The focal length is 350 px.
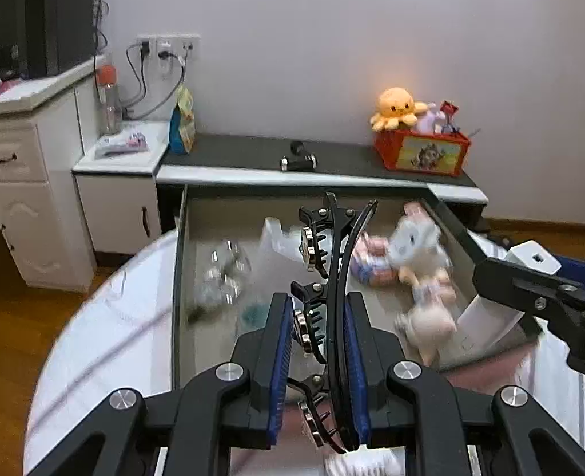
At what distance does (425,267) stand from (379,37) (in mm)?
1159

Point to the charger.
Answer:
(499, 311)

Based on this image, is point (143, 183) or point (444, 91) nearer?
point (143, 183)

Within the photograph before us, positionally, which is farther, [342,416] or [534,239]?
[534,239]

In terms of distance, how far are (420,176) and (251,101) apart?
0.70m

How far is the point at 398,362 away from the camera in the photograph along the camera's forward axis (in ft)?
0.26

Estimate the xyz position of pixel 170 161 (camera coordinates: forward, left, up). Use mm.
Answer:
(1126, 417, 251)

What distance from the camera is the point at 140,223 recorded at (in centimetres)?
113.5

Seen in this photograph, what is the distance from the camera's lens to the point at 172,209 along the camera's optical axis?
3.690 ft

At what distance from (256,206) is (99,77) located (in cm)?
106.6

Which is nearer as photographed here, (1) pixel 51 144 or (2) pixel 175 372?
(2) pixel 175 372

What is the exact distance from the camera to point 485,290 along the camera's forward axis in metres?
0.14

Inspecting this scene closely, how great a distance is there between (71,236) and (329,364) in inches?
46.82

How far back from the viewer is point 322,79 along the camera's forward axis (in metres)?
1.24

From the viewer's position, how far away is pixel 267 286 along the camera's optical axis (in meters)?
0.25

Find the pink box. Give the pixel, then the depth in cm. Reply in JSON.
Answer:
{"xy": [177, 294], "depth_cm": 24.6}

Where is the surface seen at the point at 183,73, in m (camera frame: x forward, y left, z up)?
(1.166, 0.412, 0.600)

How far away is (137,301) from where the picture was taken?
11.50 inches

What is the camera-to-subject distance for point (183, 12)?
103.4cm
